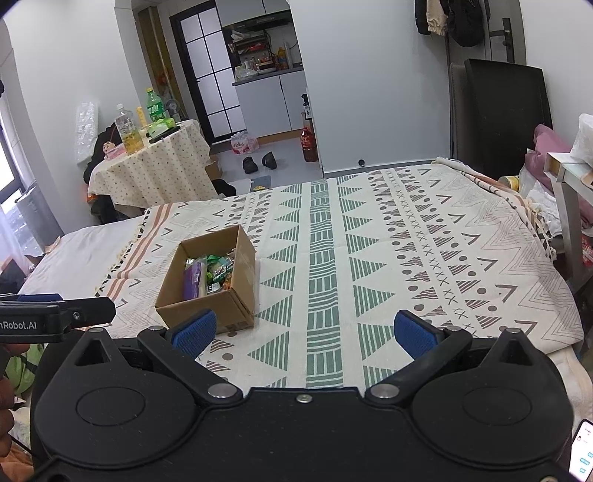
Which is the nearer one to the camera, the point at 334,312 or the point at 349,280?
the point at 334,312

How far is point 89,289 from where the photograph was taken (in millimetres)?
675

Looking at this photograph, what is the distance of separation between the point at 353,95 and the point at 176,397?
71.66 inches

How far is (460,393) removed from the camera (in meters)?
0.049

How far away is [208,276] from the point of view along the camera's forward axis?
0.536m

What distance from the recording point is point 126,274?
2.291 feet

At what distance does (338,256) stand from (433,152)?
1.558m

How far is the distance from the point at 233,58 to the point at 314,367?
3.425 metres

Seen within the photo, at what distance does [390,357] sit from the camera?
36.0 cm

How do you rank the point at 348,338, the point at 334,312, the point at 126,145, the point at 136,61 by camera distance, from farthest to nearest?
the point at 136,61 → the point at 126,145 → the point at 334,312 → the point at 348,338

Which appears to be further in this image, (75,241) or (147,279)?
(75,241)

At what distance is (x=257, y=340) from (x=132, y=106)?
1.917 m

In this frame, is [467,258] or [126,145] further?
[126,145]

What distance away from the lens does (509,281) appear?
0.395m

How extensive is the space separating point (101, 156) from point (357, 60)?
5.635ft

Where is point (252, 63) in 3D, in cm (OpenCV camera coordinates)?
(-58.6, -202.6, 260.3)

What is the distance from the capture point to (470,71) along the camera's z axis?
616 millimetres

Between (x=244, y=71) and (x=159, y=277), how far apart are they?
2.753m

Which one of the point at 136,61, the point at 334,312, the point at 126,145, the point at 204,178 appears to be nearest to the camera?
the point at 334,312

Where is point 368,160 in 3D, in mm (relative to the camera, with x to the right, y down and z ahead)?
(445, -573, 1822)

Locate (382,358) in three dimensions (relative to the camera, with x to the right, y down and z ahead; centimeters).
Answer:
(11.3, 16.5, 36.3)

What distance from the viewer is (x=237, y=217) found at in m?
0.832

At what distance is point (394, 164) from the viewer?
1.804 meters
